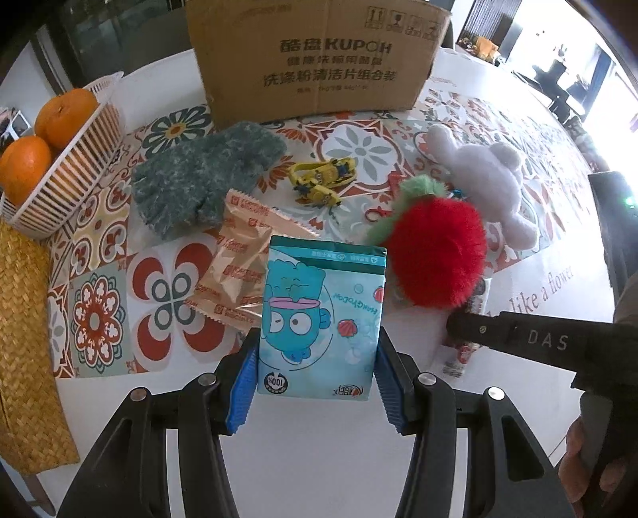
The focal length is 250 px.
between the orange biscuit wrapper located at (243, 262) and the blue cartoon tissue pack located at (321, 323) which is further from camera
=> the orange biscuit wrapper
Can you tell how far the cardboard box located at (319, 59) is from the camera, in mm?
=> 154 millimeters
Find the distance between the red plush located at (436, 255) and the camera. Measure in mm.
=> 133 millimeters
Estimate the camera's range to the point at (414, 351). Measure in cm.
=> 16.2 centimeters
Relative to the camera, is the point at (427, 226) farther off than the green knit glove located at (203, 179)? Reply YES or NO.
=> NO
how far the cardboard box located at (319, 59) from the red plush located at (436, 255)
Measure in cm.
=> 18.8 centimeters
